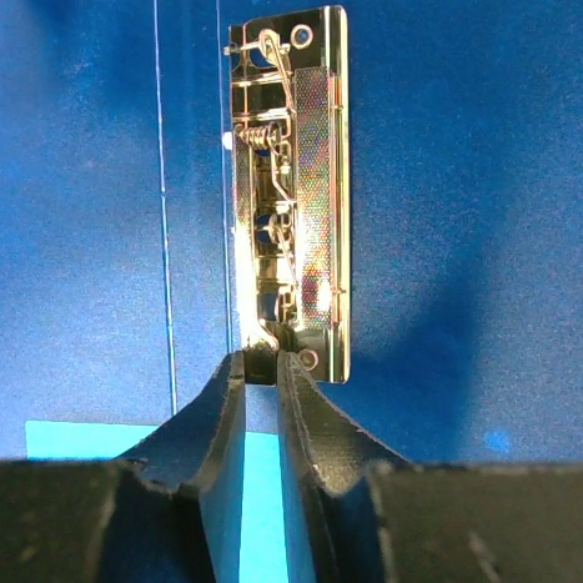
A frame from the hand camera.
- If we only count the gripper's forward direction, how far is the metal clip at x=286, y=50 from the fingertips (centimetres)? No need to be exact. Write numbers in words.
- six centimetres
